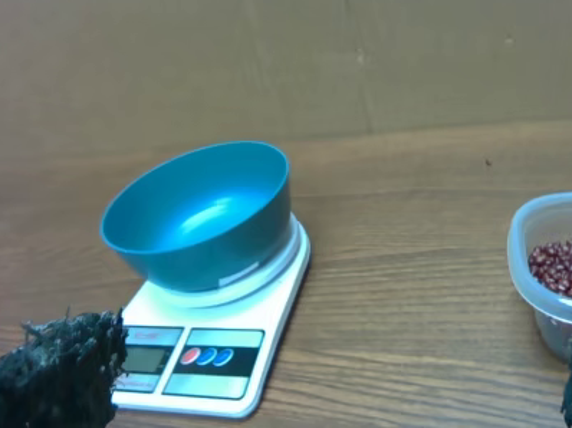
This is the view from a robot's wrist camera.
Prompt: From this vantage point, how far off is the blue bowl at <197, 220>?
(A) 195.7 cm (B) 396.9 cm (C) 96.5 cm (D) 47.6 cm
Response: D

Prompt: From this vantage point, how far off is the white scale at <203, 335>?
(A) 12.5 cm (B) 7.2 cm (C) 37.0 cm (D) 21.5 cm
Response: C

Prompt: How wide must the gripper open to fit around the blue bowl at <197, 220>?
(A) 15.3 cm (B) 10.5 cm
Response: A

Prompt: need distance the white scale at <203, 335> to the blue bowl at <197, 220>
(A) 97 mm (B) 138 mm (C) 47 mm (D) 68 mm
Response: B

